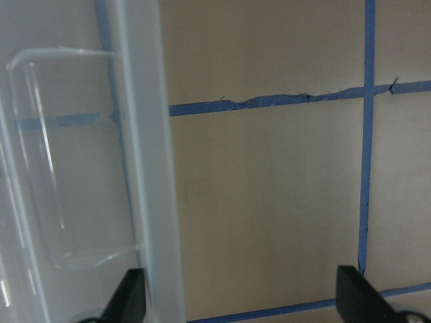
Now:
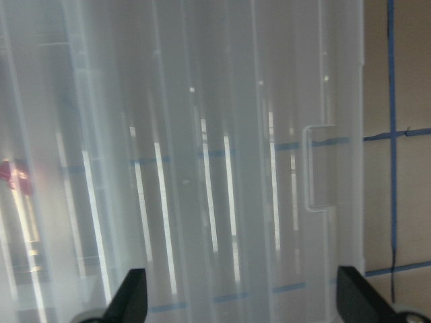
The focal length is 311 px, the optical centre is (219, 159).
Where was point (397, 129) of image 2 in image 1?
[376, 82]
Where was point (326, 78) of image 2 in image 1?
out of view
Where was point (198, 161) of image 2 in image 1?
[28, 133]
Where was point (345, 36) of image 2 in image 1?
out of view
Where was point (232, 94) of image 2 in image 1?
[76, 14]
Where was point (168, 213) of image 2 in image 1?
out of view
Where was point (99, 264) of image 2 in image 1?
out of view
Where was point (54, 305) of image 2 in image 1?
out of view
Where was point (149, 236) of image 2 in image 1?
out of view
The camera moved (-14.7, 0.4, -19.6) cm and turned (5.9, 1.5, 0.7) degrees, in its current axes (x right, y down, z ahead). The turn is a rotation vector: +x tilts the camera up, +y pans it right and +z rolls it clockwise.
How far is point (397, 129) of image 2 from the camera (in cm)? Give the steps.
Same point in image 1: (376, 82)
Lens distortion: small
Corrected for the turn = (376, 82) rotated by (-5.9, -1.5, -0.7) degrees = (362, 114)
Shift in x = 362 - 397 = -35 px
Pixels from centre = 362 - 219 = 143 px
Depth = (focal length · move right - pixels from centre · move ahead) / shift = (311 · (-14.7) - 143 · (-19.6)) / (-35) = (-4571.7 - (-2802.8)) / (-35) = -1768.9 / (-35) = 50.5 cm
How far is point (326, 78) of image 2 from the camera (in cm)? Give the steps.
Same point in image 1: out of view, so can't triangulate
Depth ≈ 47.9 cm
